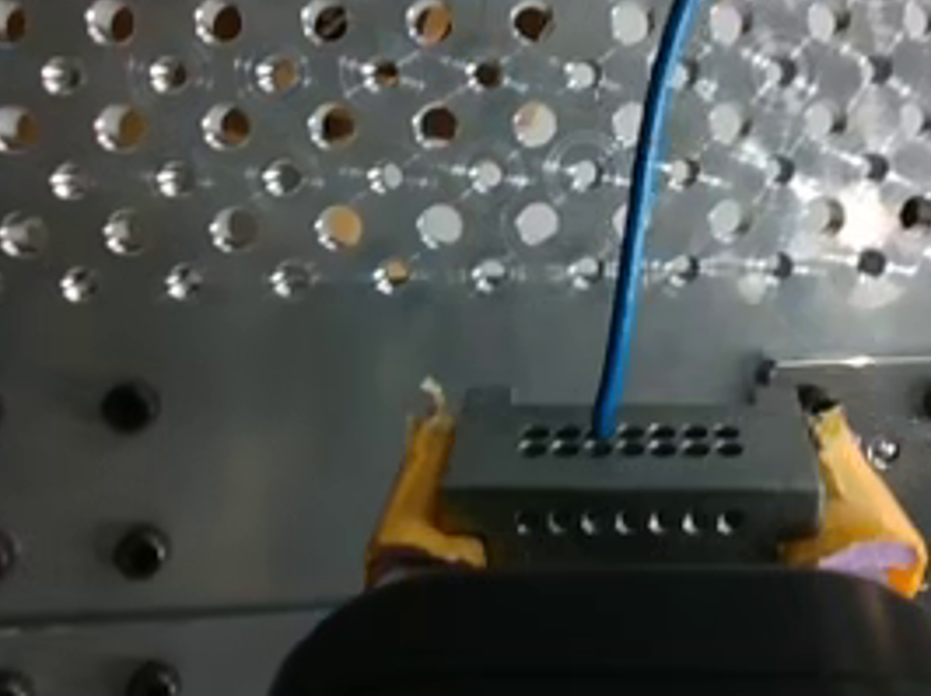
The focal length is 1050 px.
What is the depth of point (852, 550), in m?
0.112
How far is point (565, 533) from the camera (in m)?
0.115
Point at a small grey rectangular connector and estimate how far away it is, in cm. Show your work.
Pixel: (694, 491)
Edges: (446, 477), (820, 486)
Apparent size = √((820 - 446)² + (486 - 477)²) = 374 px
Physical size ≈ 4.1 cm
Depth = focal length × physical size / apparent size = 1050 × 4.1 / 374 = 11.5 cm
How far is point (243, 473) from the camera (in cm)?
21.6
